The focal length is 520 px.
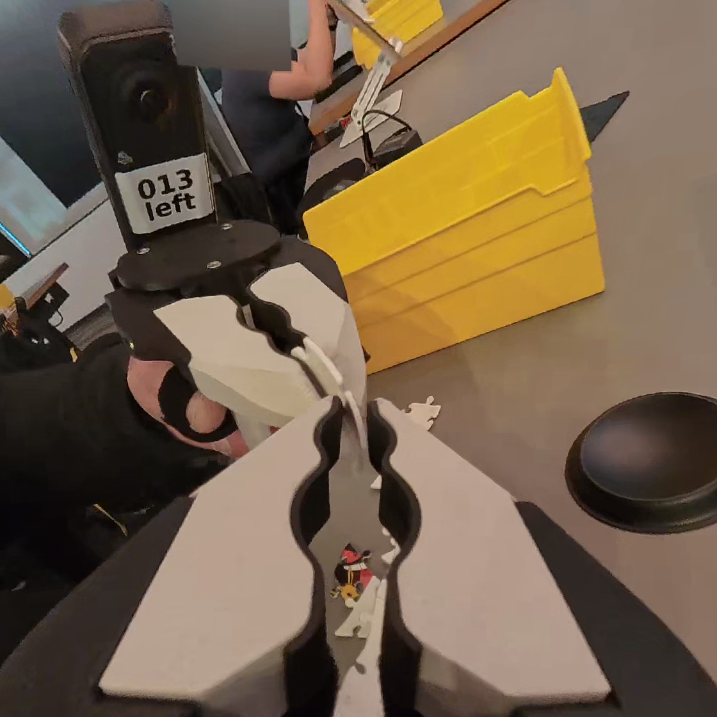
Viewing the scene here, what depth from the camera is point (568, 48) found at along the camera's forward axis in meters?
0.950

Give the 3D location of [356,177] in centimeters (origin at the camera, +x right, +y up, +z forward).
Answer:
(-0.5, 29.9, 97.0)

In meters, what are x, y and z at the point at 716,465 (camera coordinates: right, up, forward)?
(0.165, -0.051, 0.233)

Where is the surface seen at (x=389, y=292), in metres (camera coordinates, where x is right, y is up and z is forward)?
(0.024, 0.045, 0.415)

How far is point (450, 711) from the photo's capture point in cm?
6.2

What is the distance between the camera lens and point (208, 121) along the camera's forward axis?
5.562ft

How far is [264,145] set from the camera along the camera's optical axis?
2.047 metres

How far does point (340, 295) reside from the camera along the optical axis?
0.201 m

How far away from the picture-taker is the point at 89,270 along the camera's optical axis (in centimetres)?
466.7

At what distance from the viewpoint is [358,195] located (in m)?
0.587

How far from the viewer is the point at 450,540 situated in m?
0.082

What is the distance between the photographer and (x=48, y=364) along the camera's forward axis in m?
2.214
